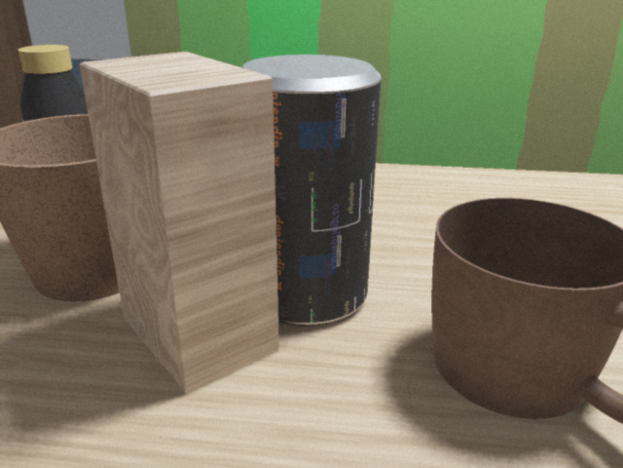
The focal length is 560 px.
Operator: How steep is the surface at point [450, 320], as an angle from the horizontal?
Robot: 85°
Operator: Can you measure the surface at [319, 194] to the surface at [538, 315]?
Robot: 101 millimeters
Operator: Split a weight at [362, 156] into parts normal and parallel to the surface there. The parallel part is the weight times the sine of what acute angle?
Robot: 90°
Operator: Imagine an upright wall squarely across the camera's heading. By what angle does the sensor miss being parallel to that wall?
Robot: 27°
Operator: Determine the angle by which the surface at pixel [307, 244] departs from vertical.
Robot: 0°
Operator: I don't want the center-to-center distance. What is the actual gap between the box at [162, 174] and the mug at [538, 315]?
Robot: 66 millimeters
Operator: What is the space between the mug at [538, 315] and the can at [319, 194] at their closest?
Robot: 36 millimeters
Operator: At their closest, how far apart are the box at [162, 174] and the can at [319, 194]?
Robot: 7 millimeters
